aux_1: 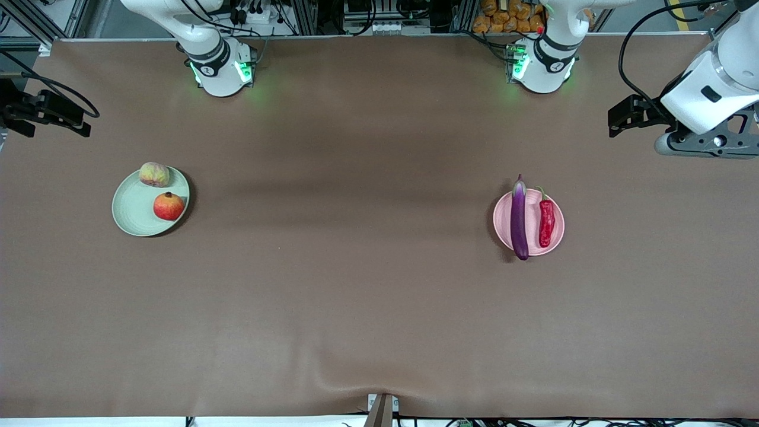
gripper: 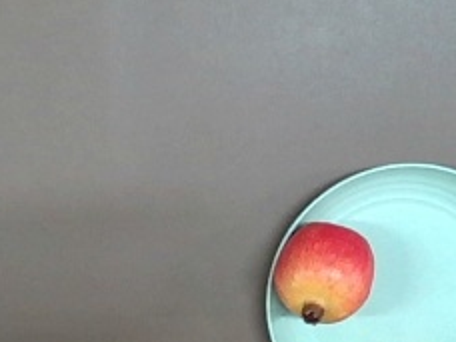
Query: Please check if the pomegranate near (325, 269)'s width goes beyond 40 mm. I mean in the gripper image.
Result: yes
